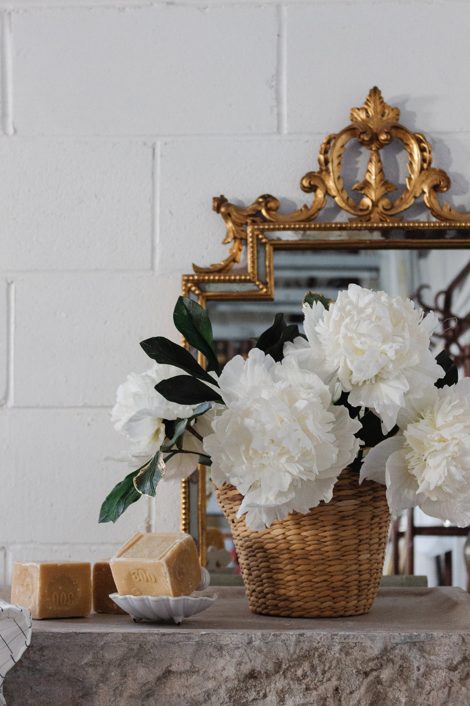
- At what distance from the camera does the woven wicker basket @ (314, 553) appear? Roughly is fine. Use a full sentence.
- The woven wicker basket @ (314, 553) has a depth from the camera of 109 centimeters.
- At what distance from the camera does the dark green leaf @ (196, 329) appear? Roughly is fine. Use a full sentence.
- The dark green leaf @ (196, 329) has a depth from the camera of 112 centimeters.
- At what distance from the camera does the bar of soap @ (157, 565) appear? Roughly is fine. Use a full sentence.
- The bar of soap @ (157, 565) has a depth from the camera of 106 centimeters.
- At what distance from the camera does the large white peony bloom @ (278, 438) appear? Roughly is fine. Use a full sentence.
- The large white peony bloom @ (278, 438) has a depth from the camera of 98 centimeters.
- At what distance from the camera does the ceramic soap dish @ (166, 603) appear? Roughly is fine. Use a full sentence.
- The ceramic soap dish @ (166, 603) has a depth from the camera of 106 centimeters.
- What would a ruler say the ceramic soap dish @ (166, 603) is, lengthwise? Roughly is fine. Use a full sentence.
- The estimate for the length of the ceramic soap dish @ (166, 603) is 11 centimeters.
